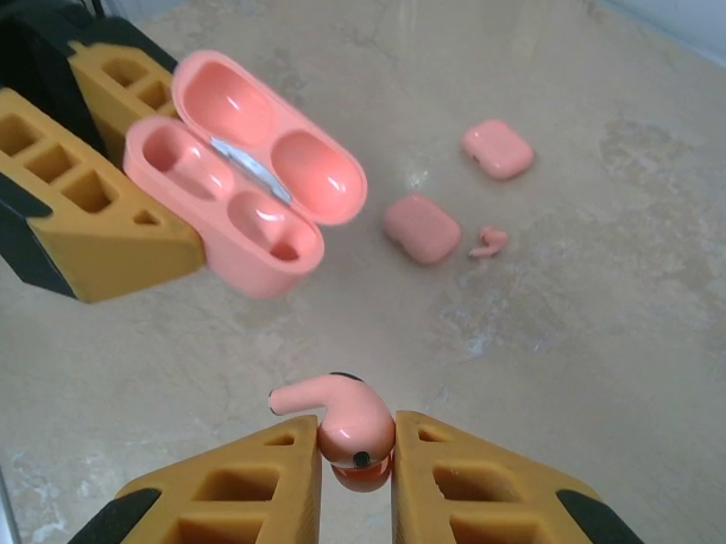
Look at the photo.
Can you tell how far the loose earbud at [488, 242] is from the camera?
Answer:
14.4 inches
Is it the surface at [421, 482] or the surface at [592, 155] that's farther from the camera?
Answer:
the surface at [592, 155]
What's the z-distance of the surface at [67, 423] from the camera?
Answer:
12.3 inches
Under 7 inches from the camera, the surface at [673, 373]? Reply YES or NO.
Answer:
NO
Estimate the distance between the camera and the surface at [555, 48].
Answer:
19.6 inches
